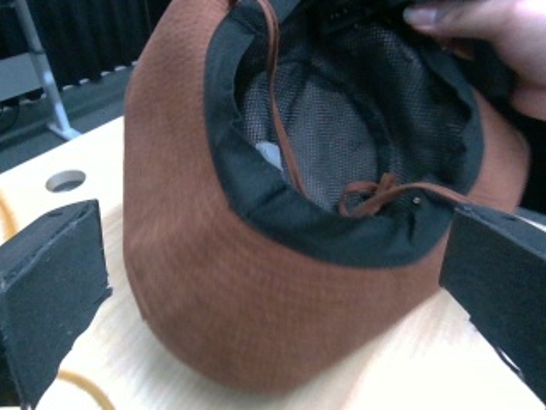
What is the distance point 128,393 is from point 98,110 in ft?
6.45

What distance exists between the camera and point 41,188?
435 millimetres

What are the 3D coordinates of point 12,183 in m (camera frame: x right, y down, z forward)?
(-0.331, -0.027, 0.440)

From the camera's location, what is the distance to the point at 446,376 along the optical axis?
0.923ft

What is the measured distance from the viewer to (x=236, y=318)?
194 mm

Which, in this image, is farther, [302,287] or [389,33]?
[389,33]

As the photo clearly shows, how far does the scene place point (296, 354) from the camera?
0.21 meters

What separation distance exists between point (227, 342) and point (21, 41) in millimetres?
2042

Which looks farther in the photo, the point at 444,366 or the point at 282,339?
the point at 444,366

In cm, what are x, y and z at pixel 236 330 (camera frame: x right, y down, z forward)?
(-2.0, 6.7, 19.7)

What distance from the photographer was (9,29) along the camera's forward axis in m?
1.58

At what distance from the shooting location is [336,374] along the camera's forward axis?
0.911 feet

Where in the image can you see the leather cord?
[379,188]

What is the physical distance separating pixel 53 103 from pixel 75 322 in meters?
1.86

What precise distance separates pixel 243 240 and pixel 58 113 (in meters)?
1.80

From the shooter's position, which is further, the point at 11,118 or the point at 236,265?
the point at 11,118

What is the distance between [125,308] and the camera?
31.2 centimetres

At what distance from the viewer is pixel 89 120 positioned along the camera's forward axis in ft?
5.98
